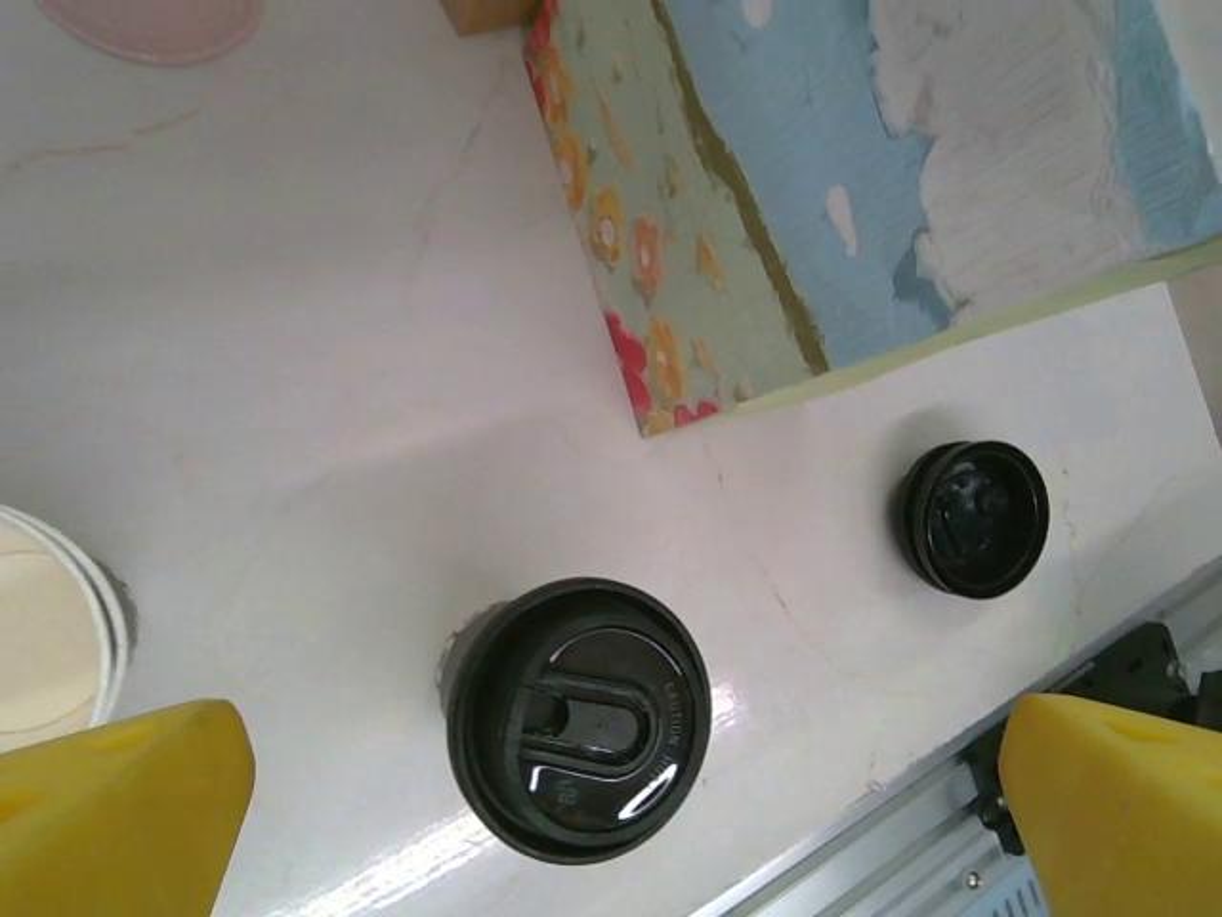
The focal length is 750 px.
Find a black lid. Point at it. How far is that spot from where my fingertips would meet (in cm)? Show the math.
Where the fingertips would meet: pixel (624, 737), depth: about 9.4 cm
Black lid: pixel (579, 715), depth: about 22.7 cm
Ahead = object depth - fingertip depth = 22.7 - 9.4 = 13.3 cm
Right of the fingertips: about -1.1 cm
Down from the fingertips: about 4.3 cm
Straight-line distance = sqrt(ahead^2 + right^2 + down^2) = sqrt(13.3^2 + (-1.1)^2 + 4.3^2) = 14.0 cm
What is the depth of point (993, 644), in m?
0.461
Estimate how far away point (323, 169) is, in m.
0.340
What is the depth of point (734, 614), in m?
0.393
